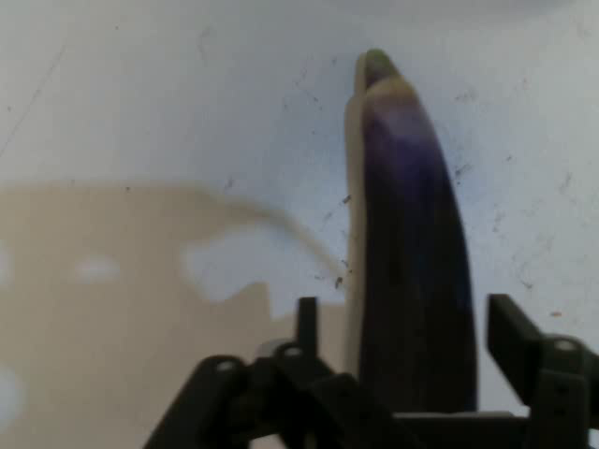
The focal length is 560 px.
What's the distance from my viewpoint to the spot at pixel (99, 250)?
Roughly 24.0cm.

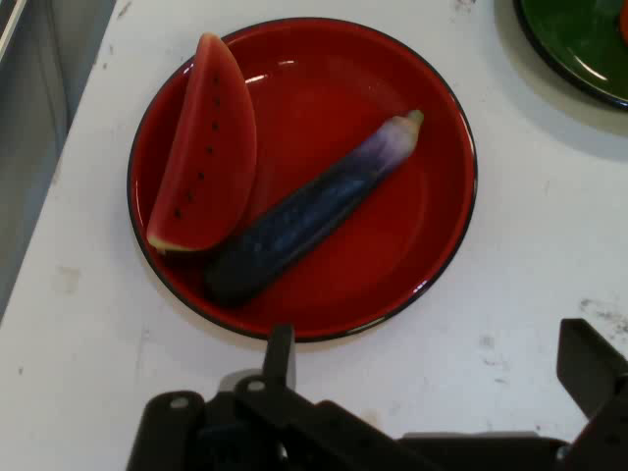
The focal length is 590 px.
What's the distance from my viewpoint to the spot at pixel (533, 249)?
Roughly 41.7cm.

